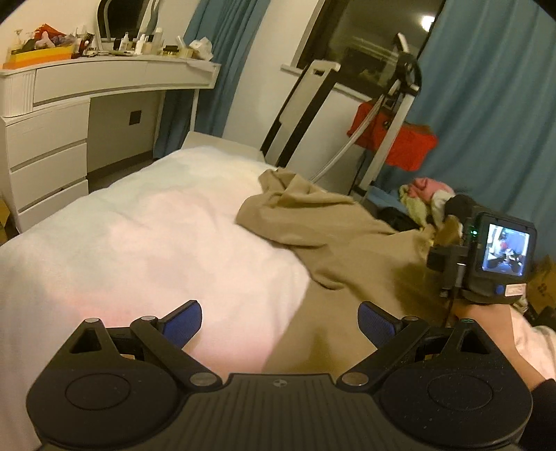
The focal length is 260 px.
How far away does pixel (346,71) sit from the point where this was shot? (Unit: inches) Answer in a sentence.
Looking through the camera, pixel (346,71) is about 49 inches away.
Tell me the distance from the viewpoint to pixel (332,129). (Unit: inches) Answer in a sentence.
From the viewpoint of this photo, pixel (332,129) is 52 inches away.
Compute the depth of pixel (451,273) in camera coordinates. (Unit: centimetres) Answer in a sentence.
The z-distance from the camera to pixel (451,273) is 20 centimetres.
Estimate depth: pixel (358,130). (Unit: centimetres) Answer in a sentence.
Seen from the camera, pixel (358,130) lies at a depth of 87 centimetres.
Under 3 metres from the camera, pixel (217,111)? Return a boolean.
True
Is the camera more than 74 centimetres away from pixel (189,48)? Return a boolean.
True
